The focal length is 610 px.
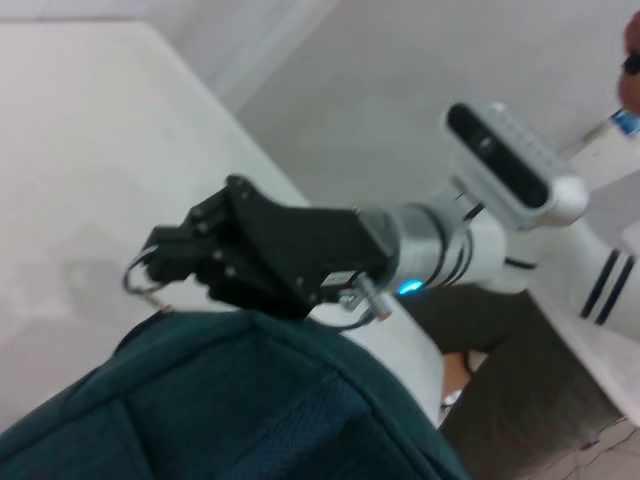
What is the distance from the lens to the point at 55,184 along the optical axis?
481 millimetres

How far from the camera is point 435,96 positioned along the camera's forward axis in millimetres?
1604

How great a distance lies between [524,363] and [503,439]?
0.403 ft

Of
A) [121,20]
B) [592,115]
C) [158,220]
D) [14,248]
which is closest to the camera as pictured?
[14,248]

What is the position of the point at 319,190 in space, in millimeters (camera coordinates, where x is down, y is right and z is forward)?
(-155, 17, 1781)

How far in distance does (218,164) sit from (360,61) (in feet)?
3.308

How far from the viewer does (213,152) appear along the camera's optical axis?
71.5cm

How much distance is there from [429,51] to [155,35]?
3.129 feet

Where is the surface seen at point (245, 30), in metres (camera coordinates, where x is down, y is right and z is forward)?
(-0.395, -0.126, 1.134)

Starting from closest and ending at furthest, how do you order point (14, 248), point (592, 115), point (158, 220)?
1. point (14, 248)
2. point (158, 220)
3. point (592, 115)

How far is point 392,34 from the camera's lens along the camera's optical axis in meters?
1.565

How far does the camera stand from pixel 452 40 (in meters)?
1.540

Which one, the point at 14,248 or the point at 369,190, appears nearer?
the point at 14,248

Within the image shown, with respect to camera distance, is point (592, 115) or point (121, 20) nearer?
point (121, 20)

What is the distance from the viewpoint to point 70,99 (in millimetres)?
564

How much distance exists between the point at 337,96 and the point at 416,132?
235 millimetres

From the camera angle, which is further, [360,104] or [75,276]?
[360,104]

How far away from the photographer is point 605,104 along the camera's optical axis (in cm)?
152.9

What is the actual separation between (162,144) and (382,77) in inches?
42.63

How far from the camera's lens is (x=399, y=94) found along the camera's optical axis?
1.620 m

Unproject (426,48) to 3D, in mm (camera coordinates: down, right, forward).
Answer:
(-497, 287, 1560)

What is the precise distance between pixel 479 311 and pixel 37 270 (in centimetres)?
74.8

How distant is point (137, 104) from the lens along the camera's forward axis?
0.649m
